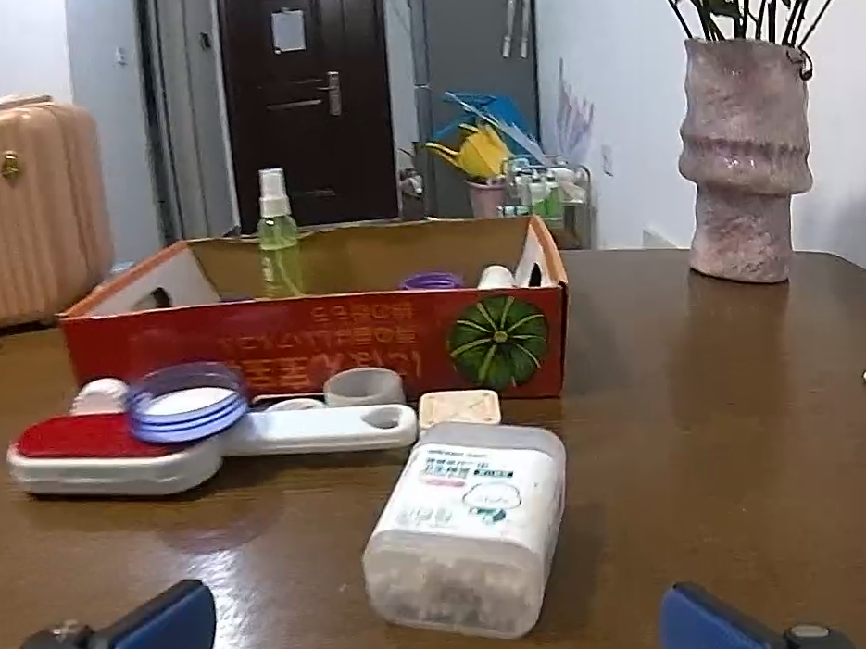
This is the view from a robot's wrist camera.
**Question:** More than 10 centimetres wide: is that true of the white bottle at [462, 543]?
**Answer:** Nope

